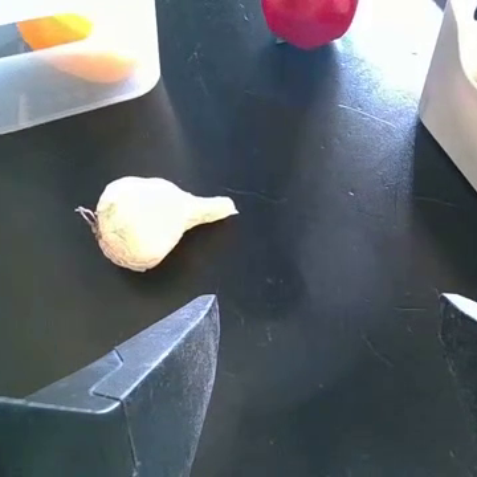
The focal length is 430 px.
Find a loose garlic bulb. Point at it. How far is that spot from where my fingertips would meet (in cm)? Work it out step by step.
Where the fingertips would meet: at (337, 312), depth ≈ 10.9 cm
Loose garlic bulb: at (149, 219), depth ≈ 19.8 cm
Forward = object depth - fingertip depth = 19.8 - 10.9 = 8.9 cm
Right of the fingertips ≈ -7.8 cm
Down from the fingertips ≈ -2.8 cm
Distance = √(forward² + right² + down²) = √(8.9² + (-7.8)² + (-2.8)²) = 12.2 cm
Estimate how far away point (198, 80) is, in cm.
29.6
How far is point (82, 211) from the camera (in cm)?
23.6
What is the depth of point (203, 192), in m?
0.250
